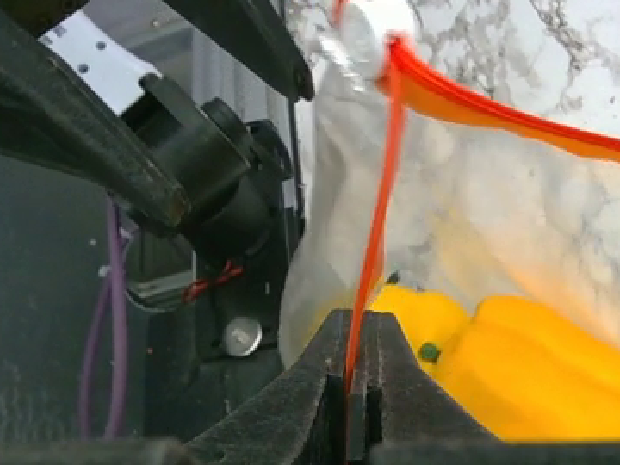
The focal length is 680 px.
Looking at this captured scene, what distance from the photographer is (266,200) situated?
496 mm

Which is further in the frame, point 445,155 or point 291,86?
point 445,155

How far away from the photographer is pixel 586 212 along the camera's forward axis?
0.430 m

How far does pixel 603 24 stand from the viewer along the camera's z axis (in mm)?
495

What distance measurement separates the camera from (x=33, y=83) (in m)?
0.148

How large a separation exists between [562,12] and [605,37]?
0.144ft

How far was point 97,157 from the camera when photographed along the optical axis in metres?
0.155

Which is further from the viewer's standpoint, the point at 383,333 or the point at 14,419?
the point at 14,419

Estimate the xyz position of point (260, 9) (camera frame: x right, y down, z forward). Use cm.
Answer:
(-1.2, -5.4, 16.8)

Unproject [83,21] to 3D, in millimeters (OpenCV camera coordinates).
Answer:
(-137, -129, 432)

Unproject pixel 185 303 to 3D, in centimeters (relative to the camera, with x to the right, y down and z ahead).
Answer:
(-9.0, 5.2, 51.1)

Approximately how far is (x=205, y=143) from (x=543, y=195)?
0.224 metres

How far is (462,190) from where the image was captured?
47.1 cm

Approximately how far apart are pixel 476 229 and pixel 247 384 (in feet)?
0.612

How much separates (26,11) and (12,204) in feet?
1.585

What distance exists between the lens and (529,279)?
0.422 metres

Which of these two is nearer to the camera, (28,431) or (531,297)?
(531,297)

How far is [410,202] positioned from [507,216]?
2.80 inches

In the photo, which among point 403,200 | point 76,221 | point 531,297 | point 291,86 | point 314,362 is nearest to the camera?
point 314,362

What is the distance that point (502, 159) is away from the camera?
47.1 cm

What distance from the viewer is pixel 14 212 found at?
2.087ft

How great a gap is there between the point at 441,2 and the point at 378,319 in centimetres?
49.5

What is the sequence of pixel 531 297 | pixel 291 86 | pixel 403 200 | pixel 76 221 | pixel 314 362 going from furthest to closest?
pixel 76 221, pixel 403 200, pixel 531 297, pixel 291 86, pixel 314 362
